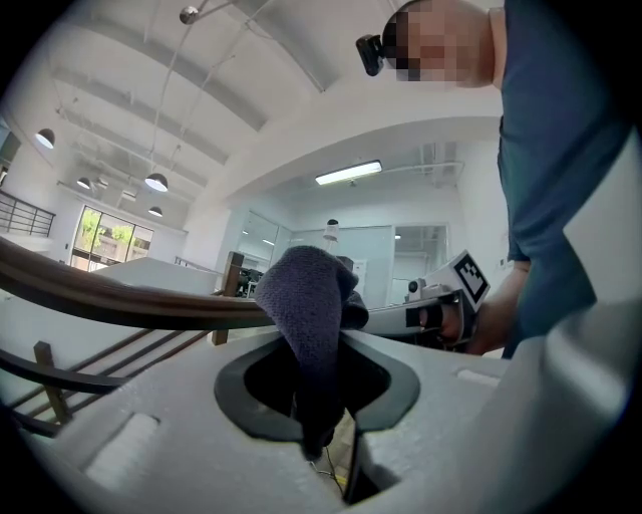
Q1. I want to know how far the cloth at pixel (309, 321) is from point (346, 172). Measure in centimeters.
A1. Looks like 268.3 centimeters.

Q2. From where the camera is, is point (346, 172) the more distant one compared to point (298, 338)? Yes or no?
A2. Yes

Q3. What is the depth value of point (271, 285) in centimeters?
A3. Estimated at 8.3 centimeters.

